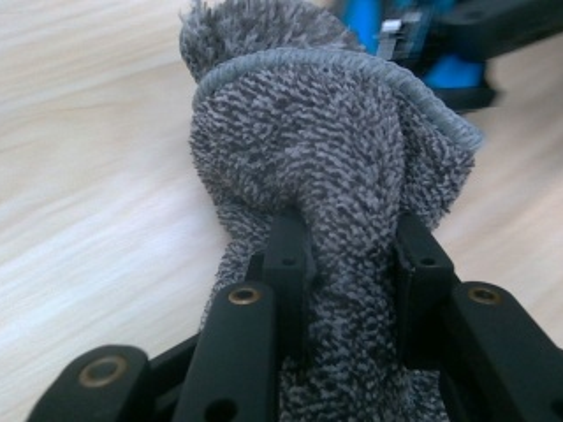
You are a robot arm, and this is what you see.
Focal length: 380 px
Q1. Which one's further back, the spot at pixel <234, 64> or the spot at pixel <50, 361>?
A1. The spot at pixel <50, 361>.

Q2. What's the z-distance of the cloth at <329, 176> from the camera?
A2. 7.7 centimetres.

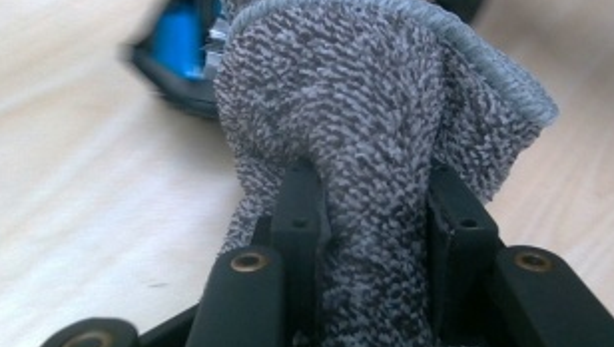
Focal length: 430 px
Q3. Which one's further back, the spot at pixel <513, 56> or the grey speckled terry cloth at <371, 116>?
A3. The spot at pixel <513, 56>.

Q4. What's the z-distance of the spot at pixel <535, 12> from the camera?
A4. 22.6 centimetres.

